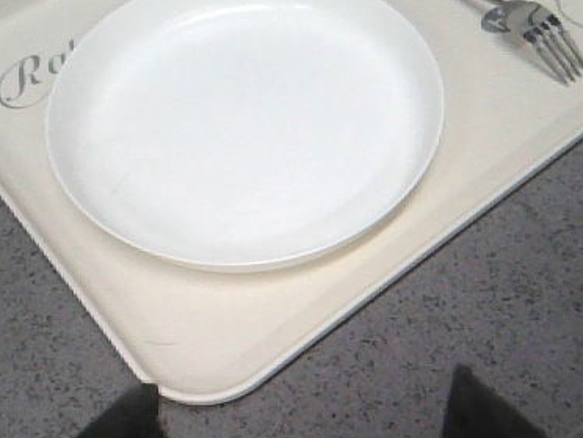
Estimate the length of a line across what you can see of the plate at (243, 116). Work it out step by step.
Real span ~ 18.3 cm
Opposite edges: (47, 119), (442, 119)
Apparent span = 442 - 47 = 395 px
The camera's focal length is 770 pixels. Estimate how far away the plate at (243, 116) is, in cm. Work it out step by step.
Distance = focal length * real span / apparent span = 770 * 18.3 / 395 = 35.7 cm
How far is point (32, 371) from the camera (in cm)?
30.9
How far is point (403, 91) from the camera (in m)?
0.375
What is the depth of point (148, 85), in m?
0.387
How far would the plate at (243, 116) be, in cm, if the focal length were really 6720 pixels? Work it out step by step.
Distance = focal length * real span / apparent span = 6720 * 18.3 / 395 = 311.3 cm
